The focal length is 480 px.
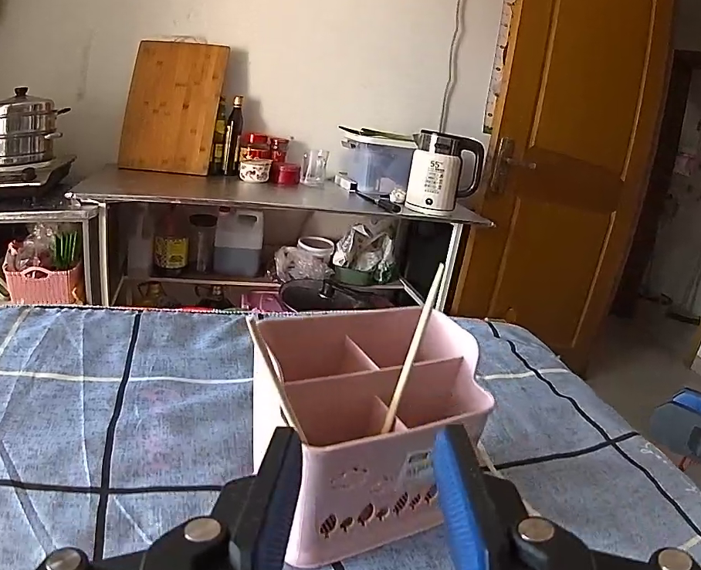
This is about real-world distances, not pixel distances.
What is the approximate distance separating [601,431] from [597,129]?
1396 mm

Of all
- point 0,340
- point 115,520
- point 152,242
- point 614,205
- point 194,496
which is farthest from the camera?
point 614,205

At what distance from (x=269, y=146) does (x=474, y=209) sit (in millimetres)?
697

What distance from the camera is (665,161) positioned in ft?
8.97

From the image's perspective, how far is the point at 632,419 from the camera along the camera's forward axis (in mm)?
1768

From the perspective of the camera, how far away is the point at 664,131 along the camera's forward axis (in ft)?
8.62

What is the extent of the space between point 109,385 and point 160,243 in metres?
1.11

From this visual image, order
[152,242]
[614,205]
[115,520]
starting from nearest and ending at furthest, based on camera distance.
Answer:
1. [115,520]
2. [152,242]
3. [614,205]

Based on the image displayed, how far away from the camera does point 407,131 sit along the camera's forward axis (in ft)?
5.47

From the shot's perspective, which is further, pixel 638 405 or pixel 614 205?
pixel 638 405

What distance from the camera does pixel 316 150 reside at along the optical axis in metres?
1.60

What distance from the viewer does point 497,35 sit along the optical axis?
5.282ft

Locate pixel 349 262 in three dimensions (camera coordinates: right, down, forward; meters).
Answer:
(-0.004, -0.078, 1.626)

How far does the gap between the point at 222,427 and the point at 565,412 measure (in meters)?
0.37

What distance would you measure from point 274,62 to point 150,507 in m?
1.48

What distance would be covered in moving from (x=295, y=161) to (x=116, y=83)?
2.238ft

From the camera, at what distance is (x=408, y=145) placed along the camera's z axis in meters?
1.41

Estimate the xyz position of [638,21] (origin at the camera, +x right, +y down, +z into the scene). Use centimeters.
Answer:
(106.5, -101.8, 134.3)

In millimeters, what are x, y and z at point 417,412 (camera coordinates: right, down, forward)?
(47, 89, 322)

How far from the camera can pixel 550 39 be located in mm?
1302

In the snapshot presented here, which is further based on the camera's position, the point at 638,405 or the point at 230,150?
the point at 638,405

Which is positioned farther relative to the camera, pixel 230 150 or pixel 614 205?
pixel 614 205

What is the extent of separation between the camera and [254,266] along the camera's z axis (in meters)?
1.54
